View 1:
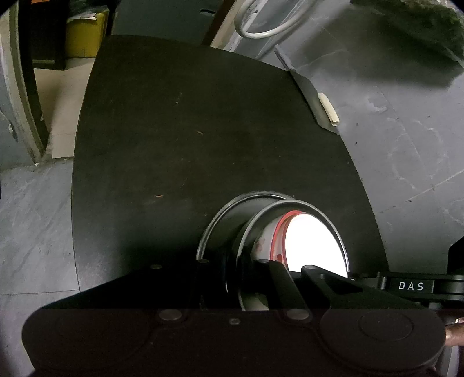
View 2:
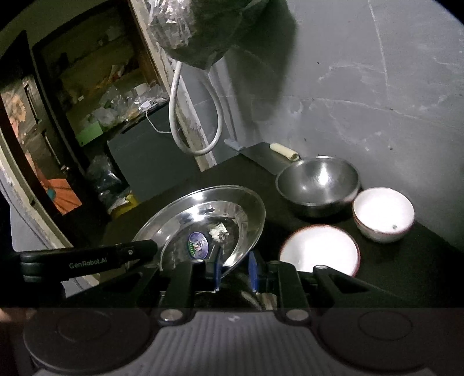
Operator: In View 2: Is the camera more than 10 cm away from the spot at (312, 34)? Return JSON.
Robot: {"value": true}
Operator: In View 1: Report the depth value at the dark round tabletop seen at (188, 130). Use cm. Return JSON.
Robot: {"value_cm": 24.2}
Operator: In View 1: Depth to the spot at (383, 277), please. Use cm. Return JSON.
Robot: {"value_cm": 13.0}
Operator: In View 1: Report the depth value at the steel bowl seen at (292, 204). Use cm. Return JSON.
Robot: {"value_cm": 17.5}
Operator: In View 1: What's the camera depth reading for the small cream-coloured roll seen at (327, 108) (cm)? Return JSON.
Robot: {"value_cm": 43.2}
